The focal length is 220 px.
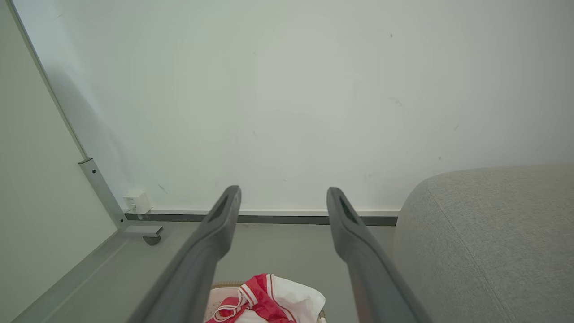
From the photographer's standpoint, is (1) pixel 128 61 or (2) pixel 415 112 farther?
(1) pixel 128 61

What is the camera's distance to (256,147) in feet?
2.443

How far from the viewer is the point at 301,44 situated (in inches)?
22.37

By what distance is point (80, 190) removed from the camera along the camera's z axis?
73.7 cm

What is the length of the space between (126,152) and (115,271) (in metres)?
0.457

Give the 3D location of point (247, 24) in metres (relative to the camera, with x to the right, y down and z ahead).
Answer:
(-0.102, -0.408, 0.571)

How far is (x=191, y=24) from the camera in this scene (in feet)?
1.960

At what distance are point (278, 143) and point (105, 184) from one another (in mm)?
667

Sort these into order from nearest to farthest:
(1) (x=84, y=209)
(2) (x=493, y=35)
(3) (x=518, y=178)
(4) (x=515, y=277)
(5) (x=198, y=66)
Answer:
(4) (x=515, y=277)
(3) (x=518, y=178)
(2) (x=493, y=35)
(5) (x=198, y=66)
(1) (x=84, y=209)

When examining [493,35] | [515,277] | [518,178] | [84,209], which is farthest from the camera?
[84,209]

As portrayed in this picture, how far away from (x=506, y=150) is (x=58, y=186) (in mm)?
1347

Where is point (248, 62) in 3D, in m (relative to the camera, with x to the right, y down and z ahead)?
(-0.108, -0.330, 0.618)

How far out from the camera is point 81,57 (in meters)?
0.714

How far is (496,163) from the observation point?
60.7 cm

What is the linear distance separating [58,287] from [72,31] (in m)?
0.827

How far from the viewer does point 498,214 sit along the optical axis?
11.32 inches

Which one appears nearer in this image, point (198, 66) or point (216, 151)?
point (198, 66)

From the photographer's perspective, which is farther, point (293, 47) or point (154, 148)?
point (154, 148)

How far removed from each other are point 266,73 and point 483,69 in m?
0.547

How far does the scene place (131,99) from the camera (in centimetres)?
75.6

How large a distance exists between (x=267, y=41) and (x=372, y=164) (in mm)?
466

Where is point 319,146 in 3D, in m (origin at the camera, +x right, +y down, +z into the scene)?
(0.104, -0.104, 0.696)

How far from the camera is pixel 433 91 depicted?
0.557 m
